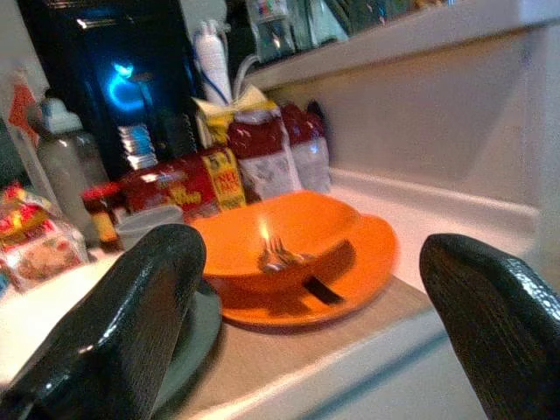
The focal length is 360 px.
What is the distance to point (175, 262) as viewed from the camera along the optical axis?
8.1 centimetres

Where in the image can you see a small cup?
(144, 226)

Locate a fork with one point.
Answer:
(275, 255)

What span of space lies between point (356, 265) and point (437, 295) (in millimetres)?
290

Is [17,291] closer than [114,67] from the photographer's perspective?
Yes

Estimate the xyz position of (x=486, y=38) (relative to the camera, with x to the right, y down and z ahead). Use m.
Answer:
(0.192, -0.163, 0.336)

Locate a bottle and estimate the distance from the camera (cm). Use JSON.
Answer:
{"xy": [66, 166], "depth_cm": 57.4}

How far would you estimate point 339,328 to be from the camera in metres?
0.30

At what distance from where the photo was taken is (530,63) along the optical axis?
0.32 metres

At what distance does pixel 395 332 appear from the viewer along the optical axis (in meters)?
0.30

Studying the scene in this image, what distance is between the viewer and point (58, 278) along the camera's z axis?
35.3 centimetres

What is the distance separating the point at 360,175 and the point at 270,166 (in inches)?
5.87

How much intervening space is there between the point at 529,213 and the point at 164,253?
1.267 feet

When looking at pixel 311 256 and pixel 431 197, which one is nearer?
pixel 311 256

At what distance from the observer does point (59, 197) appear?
1.935ft

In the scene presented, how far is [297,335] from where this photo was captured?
302mm

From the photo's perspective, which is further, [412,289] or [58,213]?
[58,213]

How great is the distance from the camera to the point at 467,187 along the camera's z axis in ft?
1.35

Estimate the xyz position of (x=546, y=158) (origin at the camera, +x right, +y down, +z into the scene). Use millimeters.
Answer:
(250, -49, 338)
